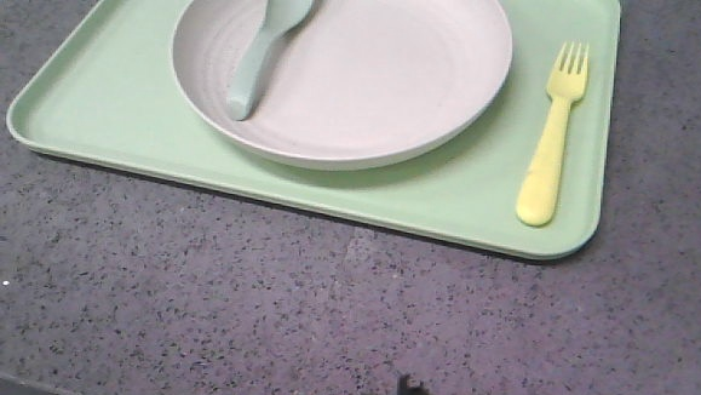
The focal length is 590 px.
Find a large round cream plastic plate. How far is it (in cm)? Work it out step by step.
Location: (378, 81)
Edge pixels: (179, 84), (500, 84)
Apparent span = 500 - 179 = 321 px
Actual span ≈ 20.3 cm
Depth = focal length × actual span / apparent span = 590 × 20.3 / 321 = 37.3 cm
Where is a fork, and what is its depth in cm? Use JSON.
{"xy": [536, 200], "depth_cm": 34.9}
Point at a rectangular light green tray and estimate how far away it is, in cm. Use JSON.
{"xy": [103, 103], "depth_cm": 40.3}
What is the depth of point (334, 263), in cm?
33.9
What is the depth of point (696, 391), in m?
0.30
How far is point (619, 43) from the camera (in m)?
0.44
